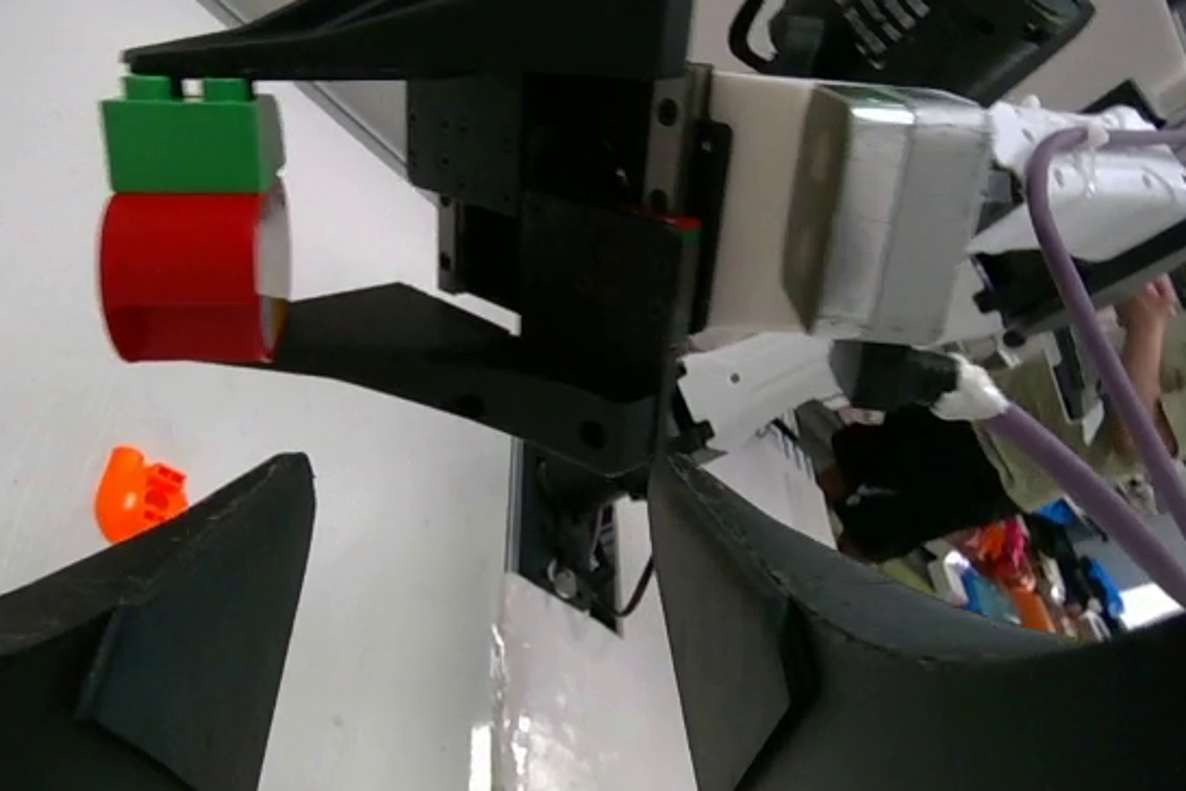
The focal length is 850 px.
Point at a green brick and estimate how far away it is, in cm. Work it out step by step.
Position in the image: (170, 144)
Edges: (105, 134), (279, 134)
Size in pixels = 279 - 105 = 174 px
Physical size: about 3.6 cm
Depth = focal length * physical size / size in pixels = 850 * 3.6 / 174 = 17.6 cm
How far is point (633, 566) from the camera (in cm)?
71.7
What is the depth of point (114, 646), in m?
0.079
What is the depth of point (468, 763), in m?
0.486
